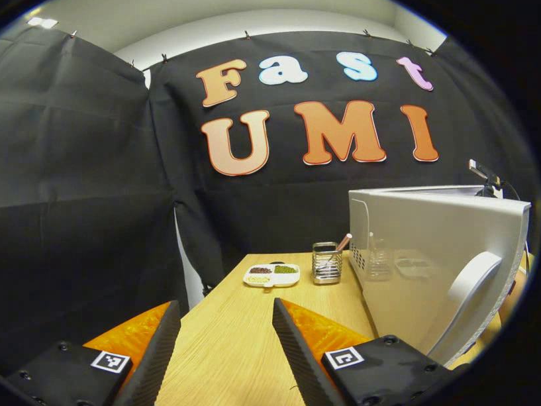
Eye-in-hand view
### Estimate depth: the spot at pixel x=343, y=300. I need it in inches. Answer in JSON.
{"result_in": 17.2}

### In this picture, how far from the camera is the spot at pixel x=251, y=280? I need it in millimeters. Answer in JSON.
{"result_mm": 563}

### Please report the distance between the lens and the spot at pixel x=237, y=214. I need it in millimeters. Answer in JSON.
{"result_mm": 949}

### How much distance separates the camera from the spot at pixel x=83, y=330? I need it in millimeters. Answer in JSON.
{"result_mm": 346}

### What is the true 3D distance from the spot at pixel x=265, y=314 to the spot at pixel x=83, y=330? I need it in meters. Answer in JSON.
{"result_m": 0.590}

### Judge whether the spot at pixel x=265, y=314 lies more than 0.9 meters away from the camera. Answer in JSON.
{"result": false}

